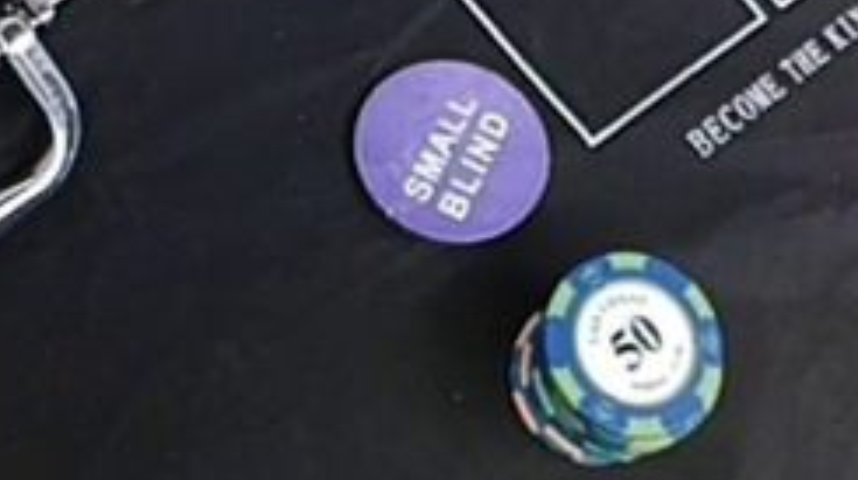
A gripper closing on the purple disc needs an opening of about 0.05 m.
